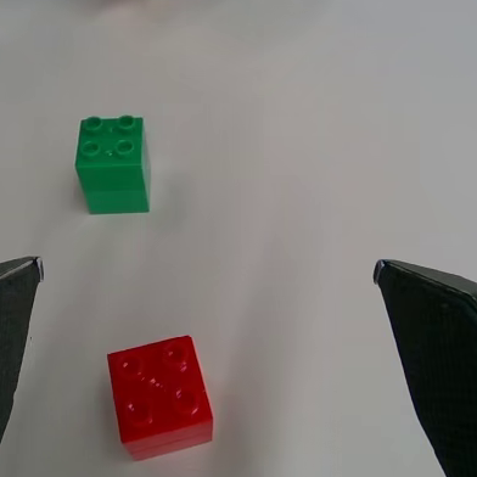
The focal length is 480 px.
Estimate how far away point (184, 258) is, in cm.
22.6
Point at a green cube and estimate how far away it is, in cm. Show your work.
Pixel: (112, 161)
Opposite edges: (107, 118), (114, 213)
Size in pixels = √((114 - 107)² + (213 - 118)²) = 95 px
Real size ≈ 4.6 cm
Depth = focal length × real size / size in pixels = 480 × 4.6 / 95 = 23.2 cm
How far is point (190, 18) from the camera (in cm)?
33.2
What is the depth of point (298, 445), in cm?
17.5
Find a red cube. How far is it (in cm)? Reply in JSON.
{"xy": [158, 396], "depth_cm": 15.9}
